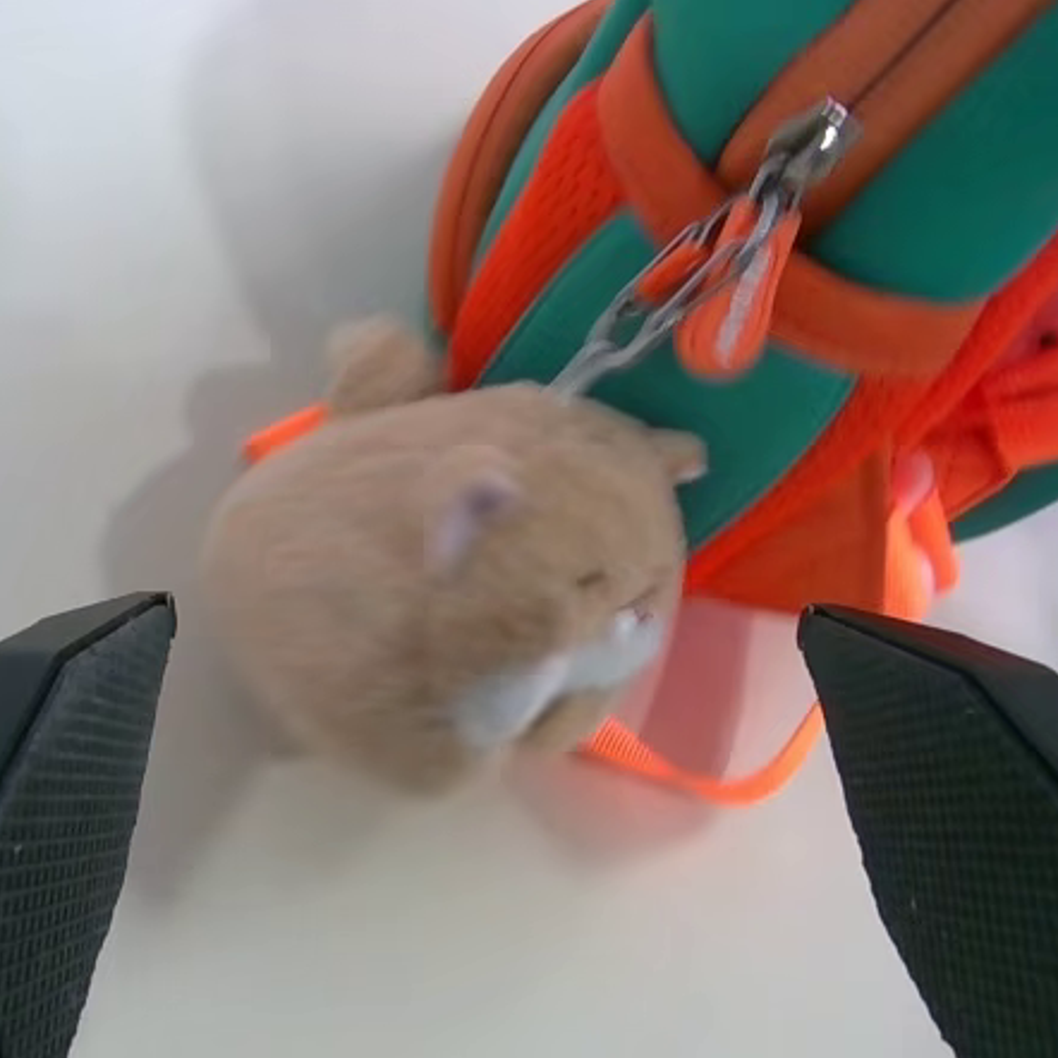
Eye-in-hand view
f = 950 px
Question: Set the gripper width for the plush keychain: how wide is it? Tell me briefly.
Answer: The width across the plush keychain works out to 66 mm.

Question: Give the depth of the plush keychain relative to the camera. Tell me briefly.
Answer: The estimated depth of the plush keychain from the camera is 125 mm.

